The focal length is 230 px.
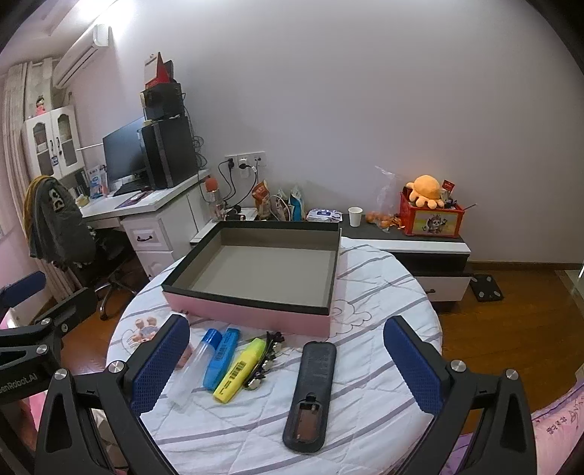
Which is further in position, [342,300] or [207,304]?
[342,300]

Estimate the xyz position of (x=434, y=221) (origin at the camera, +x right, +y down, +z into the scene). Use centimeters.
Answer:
(71.3, -9.1, 100.9)

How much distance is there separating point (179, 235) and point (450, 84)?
5.465ft

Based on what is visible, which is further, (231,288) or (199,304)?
(231,288)

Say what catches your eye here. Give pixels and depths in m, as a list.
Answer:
- table (362, 345): 0.280 m
- empty box (251, 276): 0.431 m

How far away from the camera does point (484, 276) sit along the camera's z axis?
48.23 inches

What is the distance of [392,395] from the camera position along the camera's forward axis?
207 millimetres

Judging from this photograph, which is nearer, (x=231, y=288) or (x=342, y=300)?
(x=342, y=300)

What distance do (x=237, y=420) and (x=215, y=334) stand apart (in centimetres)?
13.2

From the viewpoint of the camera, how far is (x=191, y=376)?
25.0 cm

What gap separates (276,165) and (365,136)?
20.29 inches

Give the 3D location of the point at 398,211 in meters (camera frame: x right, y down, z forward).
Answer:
(0.606, -0.151, 1.220)

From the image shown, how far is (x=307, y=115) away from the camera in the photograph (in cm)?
110.2

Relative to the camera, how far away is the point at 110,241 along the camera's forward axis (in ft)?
3.949

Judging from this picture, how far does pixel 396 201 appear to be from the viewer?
3.913ft

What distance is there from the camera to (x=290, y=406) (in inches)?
8.43

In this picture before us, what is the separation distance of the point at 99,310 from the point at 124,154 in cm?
119.7

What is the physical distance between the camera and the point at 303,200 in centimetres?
134.0
